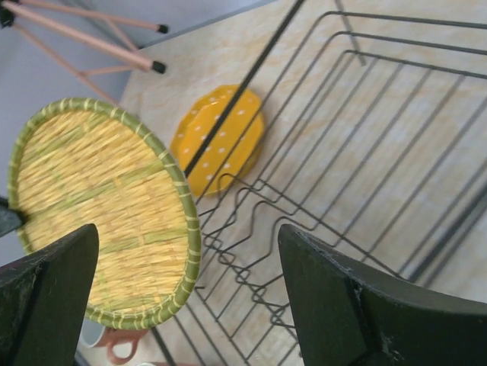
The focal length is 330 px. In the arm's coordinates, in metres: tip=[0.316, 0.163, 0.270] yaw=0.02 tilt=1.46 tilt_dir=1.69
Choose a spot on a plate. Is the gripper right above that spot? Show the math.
Plate: at (96, 207)
Going straight down, the gripper lands at: (370, 311)
Offset right in the picture ≈ -0.106 m
Offset up in the picture ≈ 0.054 m
Picture right, in the arm's axes = (cos(yaw), sin(yaw)) = (cos(0.02), sin(0.02)) = (1.000, 0.020)
Picture up, in the arm's axes = (-sin(yaw), cos(yaw)) = (-0.020, 1.000)
Move = offset right × picture right + offset up × picture up = -0.106 × (1.000, 0.020) + 0.054 × (-0.020, 1.000) = (-0.107, 0.052) m
Goal = tip + move = (0.316, 0.163) + (-0.107, 0.052) = (0.209, 0.215) m
Length of the move = √((-0.107)² + 0.052²) = 0.119 m
Lined up (within 0.02 m)? 0.119 ≥ 0.02, so no
